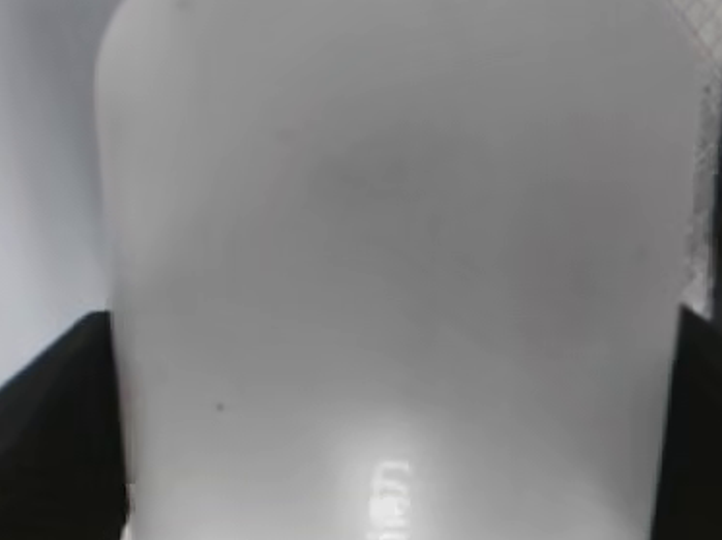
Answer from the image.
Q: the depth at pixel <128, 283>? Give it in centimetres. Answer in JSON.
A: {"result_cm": 10.3}
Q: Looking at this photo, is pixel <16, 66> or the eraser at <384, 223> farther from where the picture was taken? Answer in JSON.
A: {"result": "pixel <16, 66>"}
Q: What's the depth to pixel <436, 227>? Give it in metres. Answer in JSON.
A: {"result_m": 0.098}
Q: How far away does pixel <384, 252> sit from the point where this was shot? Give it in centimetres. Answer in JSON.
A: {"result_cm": 9.9}
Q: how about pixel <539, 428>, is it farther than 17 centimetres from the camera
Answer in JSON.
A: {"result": false}
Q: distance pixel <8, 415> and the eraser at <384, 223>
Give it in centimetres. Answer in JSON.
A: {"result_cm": 4.0}
